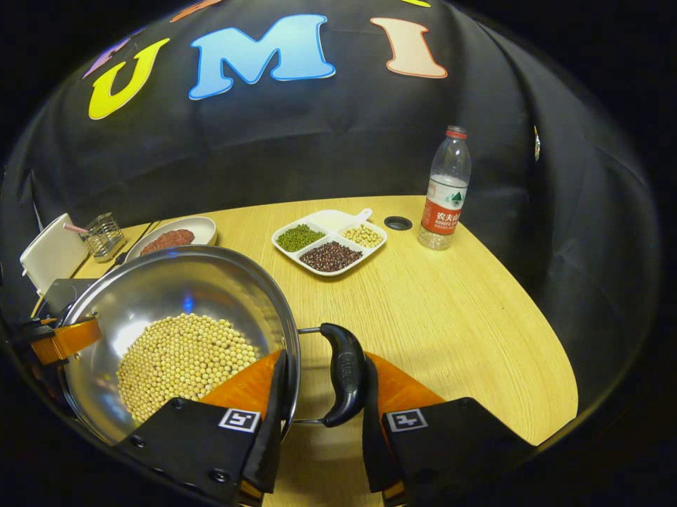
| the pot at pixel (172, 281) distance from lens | 0.199 metres |
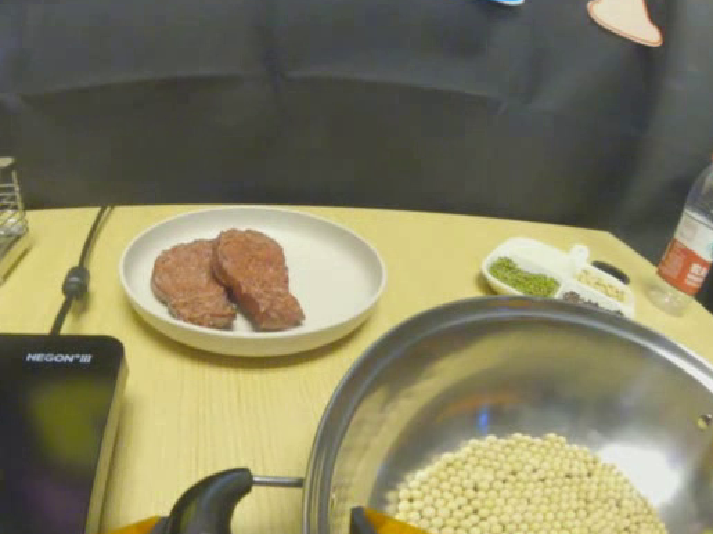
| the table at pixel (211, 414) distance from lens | 0.231 metres |
